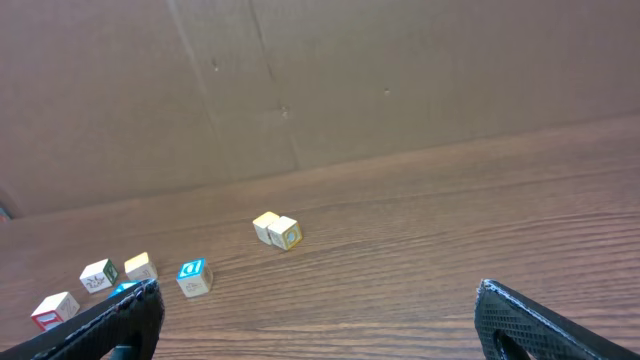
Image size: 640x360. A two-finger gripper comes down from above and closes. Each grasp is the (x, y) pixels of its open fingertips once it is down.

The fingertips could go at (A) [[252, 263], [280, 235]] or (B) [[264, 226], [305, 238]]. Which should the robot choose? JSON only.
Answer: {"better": "B", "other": "finger_hits_object"}

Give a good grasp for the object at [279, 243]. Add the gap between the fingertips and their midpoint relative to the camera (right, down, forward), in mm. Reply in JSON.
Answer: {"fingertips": [[264, 253], [302, 223]], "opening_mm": 70, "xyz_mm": [-44, 80, 437]}

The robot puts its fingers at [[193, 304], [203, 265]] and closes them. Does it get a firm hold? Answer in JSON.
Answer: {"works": true}

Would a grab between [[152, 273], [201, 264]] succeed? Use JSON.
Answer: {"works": false, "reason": "misses"}

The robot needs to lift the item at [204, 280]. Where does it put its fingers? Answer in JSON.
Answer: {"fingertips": [[174, 286], [219, 288]]}

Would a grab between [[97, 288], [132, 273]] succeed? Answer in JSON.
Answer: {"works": false, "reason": "finger_hits_object"}

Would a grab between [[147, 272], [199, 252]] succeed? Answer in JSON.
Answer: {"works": false, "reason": "finger_hits_object"}

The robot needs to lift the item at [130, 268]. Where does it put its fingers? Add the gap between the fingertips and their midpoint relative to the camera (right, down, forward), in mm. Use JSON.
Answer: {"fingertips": [[125, 285], [164, 265]], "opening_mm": 52, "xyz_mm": [-234, 132, 440]}

